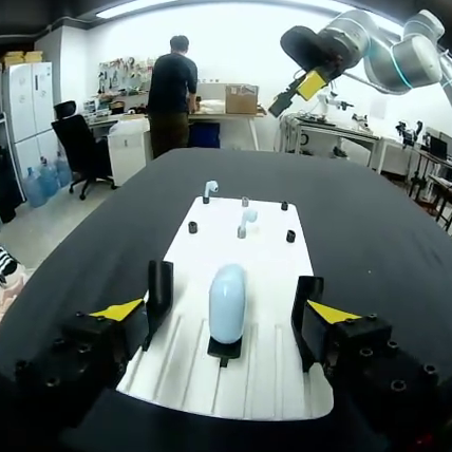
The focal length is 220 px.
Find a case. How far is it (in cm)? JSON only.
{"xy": [228, 302], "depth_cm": 12.4}
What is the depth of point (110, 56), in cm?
239.9
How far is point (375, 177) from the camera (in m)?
0.546
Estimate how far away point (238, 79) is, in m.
2.534
